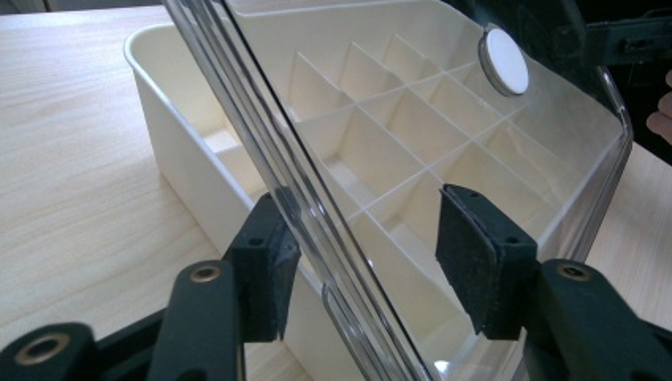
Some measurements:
Between the spot at column 67, row 94 and the spot at column 658, row 235, the one that comes first in depth is the spot at column 67, row 94.
By my estimate, the spot at column 539, row 340 is 66 mm from the camera.
By my estimate, the spot at column 397, row 359 is 76 mm from the camera.
Between the spot at column 414, row 35 and the spot at column 100, row 148, the one closer to the camera is the spot at column 100, row 148.
Along the camera's viewing axis, the spot at column 431, row 169 is 207 mm out.
The distance from the spot at column 414, row 35 to the spot at column 67, row 94 is 283 mm.
